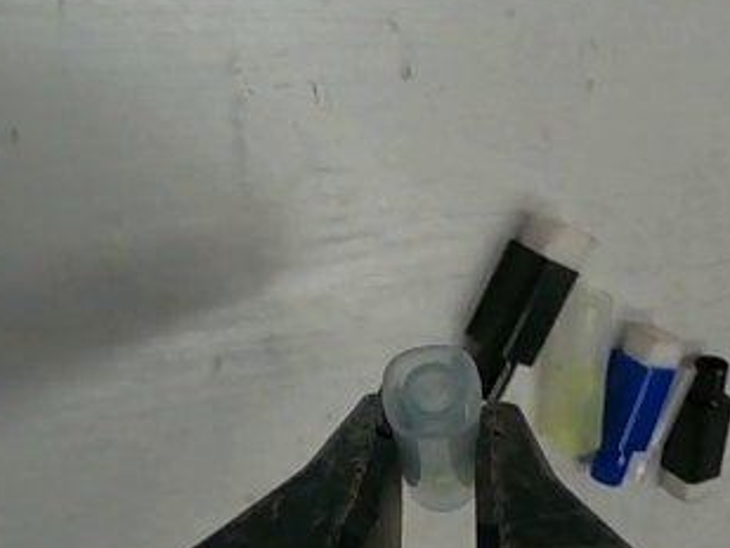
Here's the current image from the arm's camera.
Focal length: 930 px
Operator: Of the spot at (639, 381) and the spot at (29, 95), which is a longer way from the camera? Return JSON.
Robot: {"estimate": "spot at (639, 381)"}
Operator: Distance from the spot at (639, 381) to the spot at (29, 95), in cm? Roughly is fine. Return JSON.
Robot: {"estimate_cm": 14}
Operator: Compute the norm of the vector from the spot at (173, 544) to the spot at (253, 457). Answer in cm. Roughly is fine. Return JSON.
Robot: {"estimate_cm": 2}
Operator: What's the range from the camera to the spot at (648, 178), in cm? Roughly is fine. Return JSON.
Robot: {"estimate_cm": 21}
